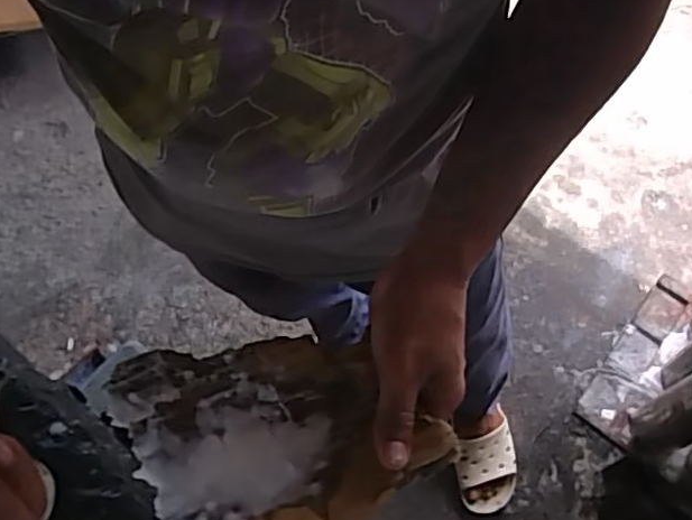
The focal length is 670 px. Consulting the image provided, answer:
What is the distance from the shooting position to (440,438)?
0.40 meters

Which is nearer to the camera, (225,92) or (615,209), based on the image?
(225,92)

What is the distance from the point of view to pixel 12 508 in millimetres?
265

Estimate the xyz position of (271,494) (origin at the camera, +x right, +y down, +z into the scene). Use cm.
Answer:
(-4.2, 13.4, 40.4)

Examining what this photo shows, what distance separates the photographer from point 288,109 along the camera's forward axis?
355 mm

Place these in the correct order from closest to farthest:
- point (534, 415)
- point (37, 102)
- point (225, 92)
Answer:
point (225, 92) < point (534, 415) < point (37, 102)

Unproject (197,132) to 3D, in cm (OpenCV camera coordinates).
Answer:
(-7.9, -6.9, 36.7)

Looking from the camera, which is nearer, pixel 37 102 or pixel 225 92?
pixel 225 92

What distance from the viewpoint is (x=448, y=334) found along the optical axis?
1.288 ft

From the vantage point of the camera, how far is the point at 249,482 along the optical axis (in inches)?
16.05

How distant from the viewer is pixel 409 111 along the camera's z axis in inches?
15.60

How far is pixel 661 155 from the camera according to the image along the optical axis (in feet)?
4.67

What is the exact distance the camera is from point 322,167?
400 millimetres

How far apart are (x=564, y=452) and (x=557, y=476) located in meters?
0.04

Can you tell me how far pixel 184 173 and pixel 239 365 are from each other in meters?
0.12

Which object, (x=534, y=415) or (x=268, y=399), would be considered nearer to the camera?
(x=268, y=399)

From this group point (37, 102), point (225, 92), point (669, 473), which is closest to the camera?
point (225, 92)

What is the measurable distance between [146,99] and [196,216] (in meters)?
0.19

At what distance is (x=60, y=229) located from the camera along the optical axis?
1.42m

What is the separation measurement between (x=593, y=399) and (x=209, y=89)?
0.84 metres

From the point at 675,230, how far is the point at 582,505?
585 millimetres

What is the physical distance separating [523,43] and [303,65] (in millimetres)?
138

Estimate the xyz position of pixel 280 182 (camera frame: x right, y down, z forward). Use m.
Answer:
(-0.039, -0.048, 0.409)
